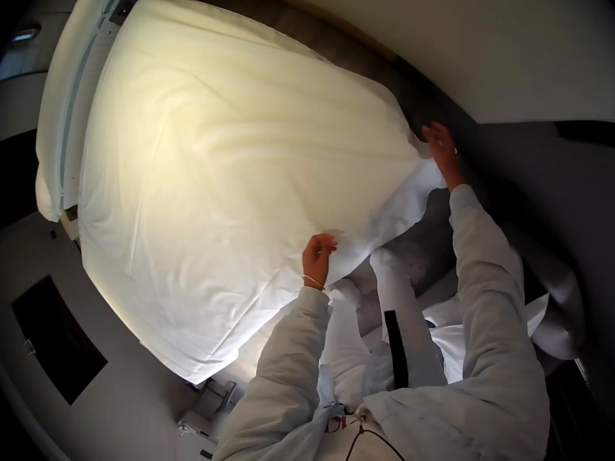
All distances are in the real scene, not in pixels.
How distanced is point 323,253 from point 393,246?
1.801 feet

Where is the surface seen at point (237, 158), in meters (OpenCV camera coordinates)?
(-0.175, -0.177, 0.548)

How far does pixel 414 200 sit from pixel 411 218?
0.097 meters

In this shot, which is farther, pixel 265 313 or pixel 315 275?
pixel 265 313

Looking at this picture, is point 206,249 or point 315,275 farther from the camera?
point 206,249

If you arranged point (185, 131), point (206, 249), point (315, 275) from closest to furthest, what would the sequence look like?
point (315, 275), point (185, 131), point (206, 249)

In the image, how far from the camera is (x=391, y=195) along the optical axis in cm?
51.0

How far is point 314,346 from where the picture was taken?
0.408 meters

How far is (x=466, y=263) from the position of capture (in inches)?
11.87

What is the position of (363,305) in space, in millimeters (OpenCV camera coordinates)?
(345, 474, 1399)

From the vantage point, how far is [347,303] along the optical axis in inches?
34.90

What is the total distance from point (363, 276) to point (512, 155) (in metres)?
1.000

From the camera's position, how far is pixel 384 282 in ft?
2.415

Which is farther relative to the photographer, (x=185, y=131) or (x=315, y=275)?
(x=185, y=131)

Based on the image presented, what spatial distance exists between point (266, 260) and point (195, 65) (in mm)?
604

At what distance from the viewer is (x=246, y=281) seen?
69.7cm

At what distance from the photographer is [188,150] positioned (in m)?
0.584

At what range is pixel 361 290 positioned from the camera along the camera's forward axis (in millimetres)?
1338

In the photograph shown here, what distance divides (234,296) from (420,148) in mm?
696

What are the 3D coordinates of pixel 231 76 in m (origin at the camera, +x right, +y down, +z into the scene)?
(-0.197, -0.383, 0.475)

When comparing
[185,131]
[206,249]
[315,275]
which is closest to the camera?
[315,275]

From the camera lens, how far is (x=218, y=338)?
34.41 inches

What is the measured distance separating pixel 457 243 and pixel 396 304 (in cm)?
33.8
